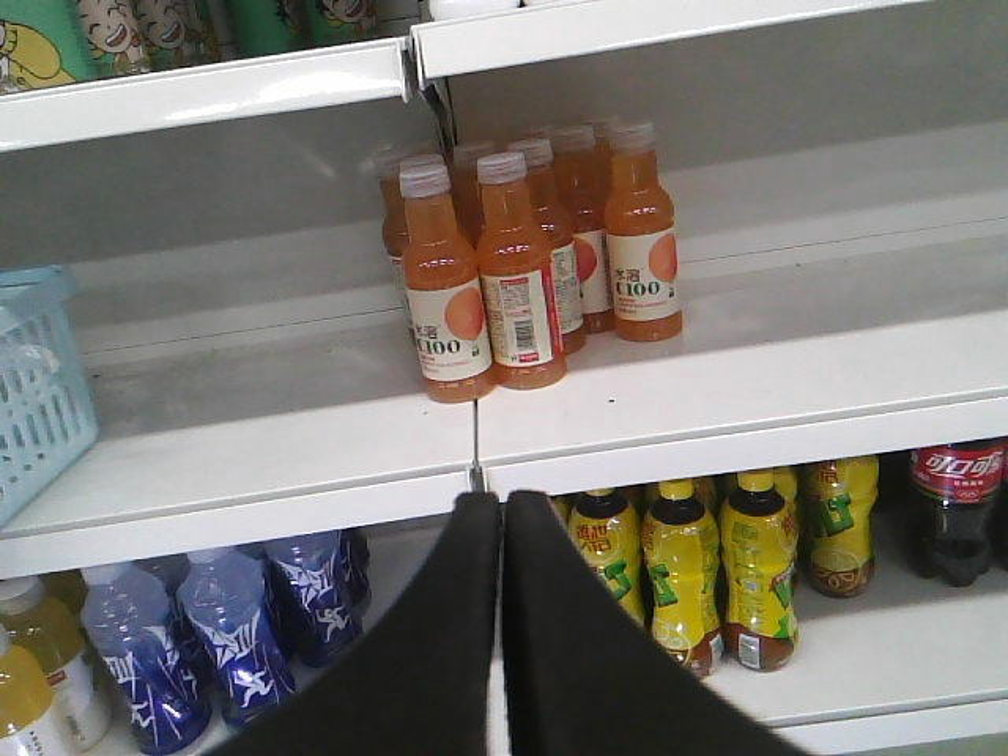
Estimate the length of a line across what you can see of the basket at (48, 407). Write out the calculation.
Actual span ~ 18.3 cm
Edge pixels: (48, 266), (48, 484)
Span in pixels = 484 - 266 = 218 px
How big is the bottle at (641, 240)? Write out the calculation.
Actual span ~ 19.6 cm
Edge pixels: (632, 124), (649, 341)
Span in pixels = sqrt((649 - 632)**2 + (341 - 124)**2) = 218 px
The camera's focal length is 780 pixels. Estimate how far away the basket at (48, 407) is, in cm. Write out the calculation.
Distance = focal length * actual span / span in pixels = 780 * 18.3 / 218 = 65.5 cm
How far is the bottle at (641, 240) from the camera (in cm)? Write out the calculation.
Distance = focal length * actual span / span in pixels = 780 * 19.6 / 218 = 70.1 cm
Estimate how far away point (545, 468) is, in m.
0.572
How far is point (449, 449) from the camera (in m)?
0.601
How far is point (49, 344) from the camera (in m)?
0.655
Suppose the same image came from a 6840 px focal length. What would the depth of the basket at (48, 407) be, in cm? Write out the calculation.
Distance = focal length * actual span / span in pixels = 6840 * 18.3 / 218 = 574.2 cm
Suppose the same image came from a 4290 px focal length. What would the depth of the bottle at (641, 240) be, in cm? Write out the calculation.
Distance = focal length * actual span / span in pixels = 4290 * 19.6 / 218 = 385.7 cm
